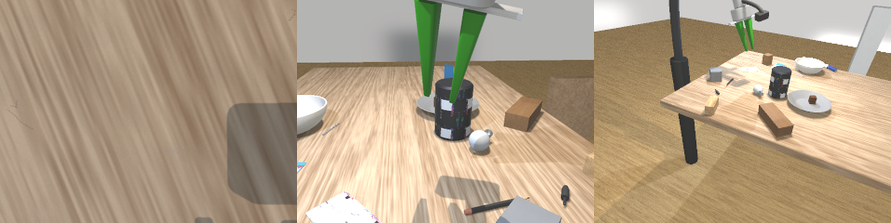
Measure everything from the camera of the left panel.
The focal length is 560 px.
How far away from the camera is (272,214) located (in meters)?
0.26

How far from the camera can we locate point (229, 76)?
0.847 feet

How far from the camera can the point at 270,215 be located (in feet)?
0.86

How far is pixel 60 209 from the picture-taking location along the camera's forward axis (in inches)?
11.17

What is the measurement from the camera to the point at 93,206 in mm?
280

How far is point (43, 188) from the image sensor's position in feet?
0.93

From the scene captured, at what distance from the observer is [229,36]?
25.6cm

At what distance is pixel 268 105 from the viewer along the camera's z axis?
0.26 m
